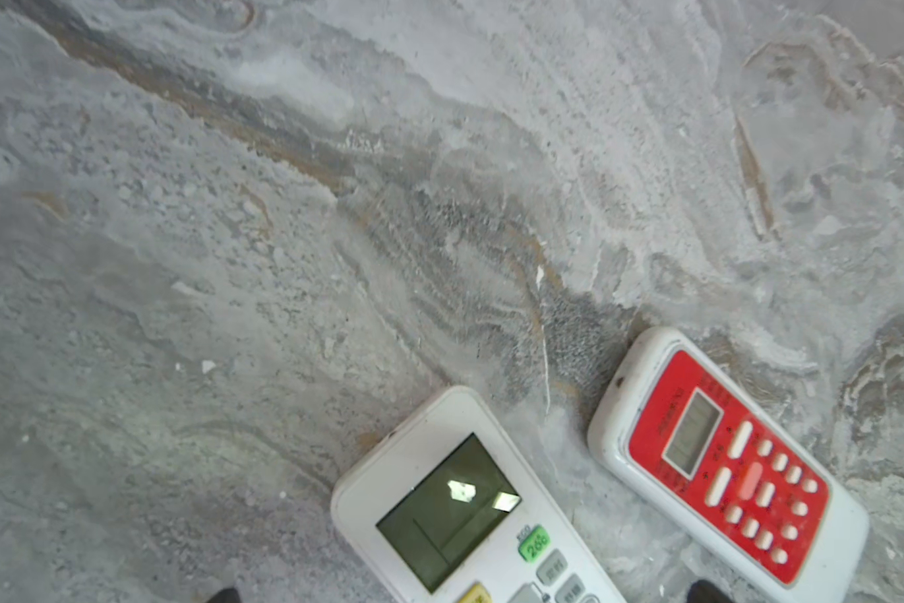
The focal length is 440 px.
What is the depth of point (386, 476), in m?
0.13
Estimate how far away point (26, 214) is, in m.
0.12
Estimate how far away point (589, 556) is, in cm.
15.1
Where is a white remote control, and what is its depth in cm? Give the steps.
Location: (684, 438)
Edge pixels: (690, 533), (778, 426)
Apparent size = sqrt((778 - 690)^2 + (533 - 426)^2) = 139 px
Real size ≈ 5.4 cm
Distance from the camera = focal length * real size / apparent size = 440 * 5.4 / 139 = 17.1 cm
